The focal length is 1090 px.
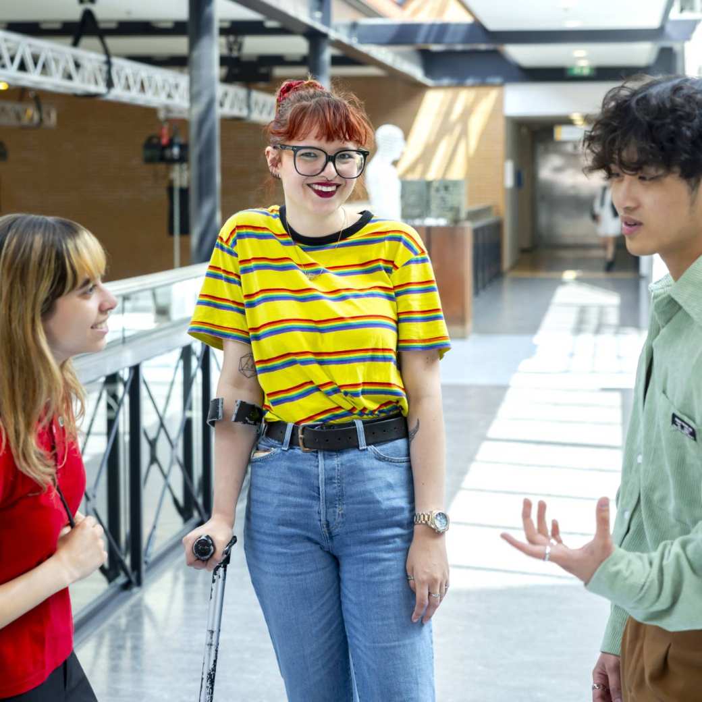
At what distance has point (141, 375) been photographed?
409 centimetres

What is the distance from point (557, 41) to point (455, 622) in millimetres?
10920

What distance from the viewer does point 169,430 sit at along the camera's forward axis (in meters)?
5.02

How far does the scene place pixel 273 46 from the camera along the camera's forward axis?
17312mm

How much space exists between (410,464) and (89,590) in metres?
2.74

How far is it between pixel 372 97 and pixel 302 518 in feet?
61.8

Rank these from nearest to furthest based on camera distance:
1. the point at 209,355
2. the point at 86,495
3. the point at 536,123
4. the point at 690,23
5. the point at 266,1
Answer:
the point at 86,495 → the point at 209,355 → the point at 266,1 → the point at 690,23 → the point at 536,123

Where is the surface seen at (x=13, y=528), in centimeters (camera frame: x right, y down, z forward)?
(-45, 24, 144)

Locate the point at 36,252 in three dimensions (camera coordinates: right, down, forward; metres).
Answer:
(-0.42, -0.13, 1.45)

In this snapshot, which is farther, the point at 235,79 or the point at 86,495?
the point at 235,79

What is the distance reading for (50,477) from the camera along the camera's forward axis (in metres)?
1.45

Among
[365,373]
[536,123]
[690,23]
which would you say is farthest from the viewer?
[536,123]

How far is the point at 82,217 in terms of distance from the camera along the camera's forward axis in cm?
2086

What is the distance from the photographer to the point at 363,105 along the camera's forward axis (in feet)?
6.18

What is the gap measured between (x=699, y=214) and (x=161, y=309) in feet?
10.9

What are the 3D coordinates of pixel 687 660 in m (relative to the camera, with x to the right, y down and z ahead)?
(0.39, 0.36, 1.26)

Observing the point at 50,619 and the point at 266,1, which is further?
the point at 266,1

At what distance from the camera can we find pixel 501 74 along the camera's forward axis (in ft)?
63.6

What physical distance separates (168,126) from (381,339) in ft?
56.7

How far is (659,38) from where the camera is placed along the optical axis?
42.1ft

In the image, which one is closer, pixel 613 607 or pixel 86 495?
pixel 613 607

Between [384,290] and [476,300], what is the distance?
12944 mm

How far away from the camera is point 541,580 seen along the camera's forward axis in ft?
13.7
